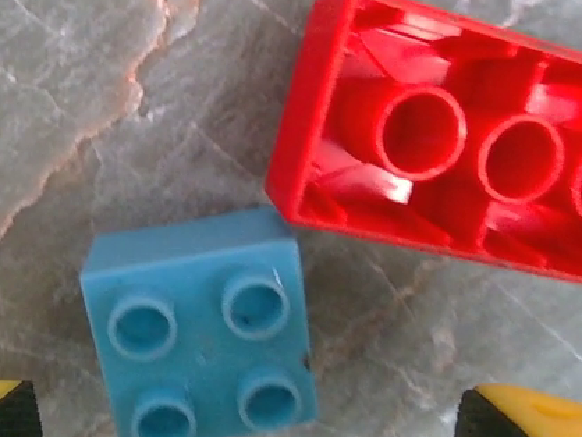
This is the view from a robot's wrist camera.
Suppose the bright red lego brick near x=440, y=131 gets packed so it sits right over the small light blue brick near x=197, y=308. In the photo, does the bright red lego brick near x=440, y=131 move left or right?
Left.
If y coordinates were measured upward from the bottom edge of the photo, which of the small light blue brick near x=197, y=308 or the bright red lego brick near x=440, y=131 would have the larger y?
The bright red lego brick.
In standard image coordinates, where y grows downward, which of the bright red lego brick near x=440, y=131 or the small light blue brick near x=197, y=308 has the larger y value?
The small light blue brick.
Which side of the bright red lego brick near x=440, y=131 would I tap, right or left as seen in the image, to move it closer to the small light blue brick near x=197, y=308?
Right.
